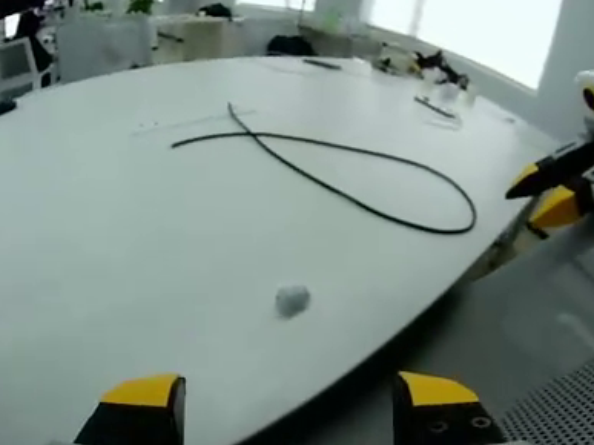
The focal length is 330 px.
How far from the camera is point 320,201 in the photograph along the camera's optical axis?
18.71 inches

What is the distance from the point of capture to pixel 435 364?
0.916 ft

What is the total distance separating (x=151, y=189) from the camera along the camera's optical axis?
0.44 meters

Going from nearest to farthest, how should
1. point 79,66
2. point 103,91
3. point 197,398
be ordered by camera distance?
1. point 197,398
2. point 103,91
3. point 79,66

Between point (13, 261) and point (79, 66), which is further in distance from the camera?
point (79, 66)

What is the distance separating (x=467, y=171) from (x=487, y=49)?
1.93 meters

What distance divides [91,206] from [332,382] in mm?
383

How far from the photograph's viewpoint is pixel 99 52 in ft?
3.50

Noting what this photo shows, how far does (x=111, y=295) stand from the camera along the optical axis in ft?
0.96

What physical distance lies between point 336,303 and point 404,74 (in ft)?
4.95

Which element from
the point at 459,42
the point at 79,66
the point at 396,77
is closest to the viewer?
the point at 79,66

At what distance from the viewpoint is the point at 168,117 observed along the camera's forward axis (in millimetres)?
650

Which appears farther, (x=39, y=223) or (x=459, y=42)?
(x=459, y=42)

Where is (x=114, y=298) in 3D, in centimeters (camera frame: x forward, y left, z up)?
(29.0, 18.7, -7.7)

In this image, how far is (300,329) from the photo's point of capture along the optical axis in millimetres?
302

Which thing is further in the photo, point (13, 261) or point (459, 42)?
point (459, 42)

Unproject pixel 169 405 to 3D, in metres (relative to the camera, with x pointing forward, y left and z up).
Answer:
(0.080, 0.037, -0.054)

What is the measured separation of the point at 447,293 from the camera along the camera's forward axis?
1.234ft

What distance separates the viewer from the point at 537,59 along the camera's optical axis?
5.154 feet

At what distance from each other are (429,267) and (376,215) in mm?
114

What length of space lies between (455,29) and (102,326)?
2710mm

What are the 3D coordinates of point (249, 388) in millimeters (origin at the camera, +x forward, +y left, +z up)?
(247, 40, -140)

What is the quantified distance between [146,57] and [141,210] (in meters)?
1.21
